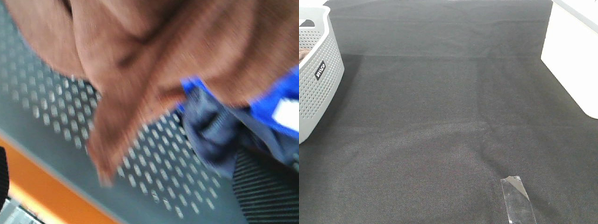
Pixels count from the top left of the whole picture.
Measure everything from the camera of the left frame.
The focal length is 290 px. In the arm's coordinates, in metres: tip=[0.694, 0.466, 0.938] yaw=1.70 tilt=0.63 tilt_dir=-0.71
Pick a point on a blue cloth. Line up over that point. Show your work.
Blue cloth: pixel (287, 110)
Where the gripper would land: (186, 63)
Error right in the picture ≈ 0.070 m
Error up in the picture ≈ -0.045 m
Picture right, in the arm's axes = (cos(yaw), sin(yaw)) = (cos(1.70), sin(1.70)) = (-0.129, 0.992)
Picture up, in the arm's axes = (-sin(yaw), cos(yaw)) = (-0.992, -0.129)
Move = error right × picture right + error up × picture up = 0.070 × (-0.129, 0.992) + (-0.045) × (-0.992, -0.129) = (0.036, 0.075) m
Goal = tip + move = (0.694, 0.466) + (0.036, 0.075) = (0.730, 0.541) m
Length of the move = √(0.036² + 0.075²) = 0.083 m
Lined up before moving (within 0.02 m)? 0.083 ≥ 0.02, so no
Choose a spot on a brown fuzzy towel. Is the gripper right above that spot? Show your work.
Brown fuzzy towel: pixel (158, 28)
Where the gripper would land: (186, 63)
Error right in the picture ≈ -0.020 m
Error up in the picture ≈ 0.016 m
Picture right, in the arm's axes = (cos(yaw), sin(yaw)) = (cos(1.70), sin(1.70)) = (-0.129, 0.992)
Picture up, in the arm's axes = (-sin(yaw), cos(yaw)) = (-0.992, -0.129)
Move = error right × picture right + error up × picture up = -0.020 × (-0.129, 0.992) + 0.016 × (-0.992, -0.129) = (-0.013, -0.022) m
Goal = tip + move = (0.694, 0.466) + (-0.013, -0.022) = (0.681, 0.444) m
Length of the move = √((-0.013)² + (-0.022)²) = 0.026 m
Lined up (within 0.02 m)? 0.026 ≥ 0.02, so no
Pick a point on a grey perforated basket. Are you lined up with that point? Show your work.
Grey perforated basket: pixel (23, 80)
Where the gripper would land: (186, 63)
Error right in the picture ≈ -0.129 m
Error up in the picture ≈ -0.064 m
Picture right, in the arm's axes = (cos(yaw), sin(yaw)) = (cos(1.70), sin(1.70)) = (-0.129, 0.992)
Picture up, in the arm's axes = (-sin(yaw), cos(yaw)) = (-0.992, -0.129)
Move = error right × picture right + error up × picture up = -0.129 × (-0.129, 0.992) + (-0.064) × (-0.992, -0.129) = (0.080, -0.120) m
Goal = tip + move = (0.694, 0.466) + (0.080, -0.120) = (0.774, 0.346) m
Length of the move = √(0.080² + (-0.120)²) = 0.144 m
Lined up (within 0.02 m)? 0.144 ≥ 0.02, so no
